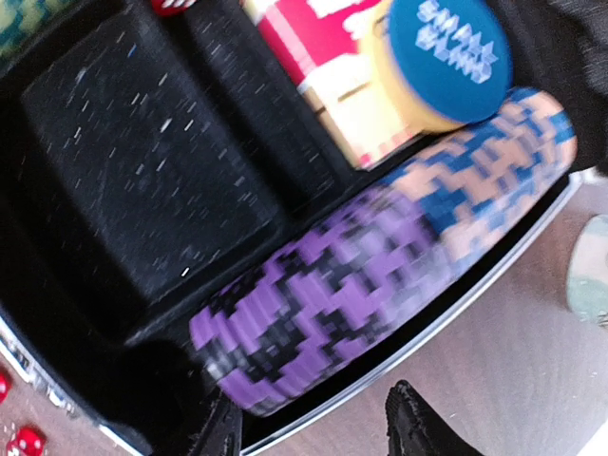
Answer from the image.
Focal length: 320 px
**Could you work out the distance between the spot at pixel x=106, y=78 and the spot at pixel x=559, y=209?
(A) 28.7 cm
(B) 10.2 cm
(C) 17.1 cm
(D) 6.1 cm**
C

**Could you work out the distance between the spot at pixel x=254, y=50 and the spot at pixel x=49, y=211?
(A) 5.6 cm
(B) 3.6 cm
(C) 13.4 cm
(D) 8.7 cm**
D

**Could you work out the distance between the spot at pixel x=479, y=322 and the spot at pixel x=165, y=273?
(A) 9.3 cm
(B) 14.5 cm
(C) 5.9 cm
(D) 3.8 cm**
B

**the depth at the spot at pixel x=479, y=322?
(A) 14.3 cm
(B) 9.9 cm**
A

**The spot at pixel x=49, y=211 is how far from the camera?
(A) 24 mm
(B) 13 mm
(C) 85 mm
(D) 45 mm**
C

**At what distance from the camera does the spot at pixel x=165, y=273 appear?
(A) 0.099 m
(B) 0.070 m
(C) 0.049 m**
A

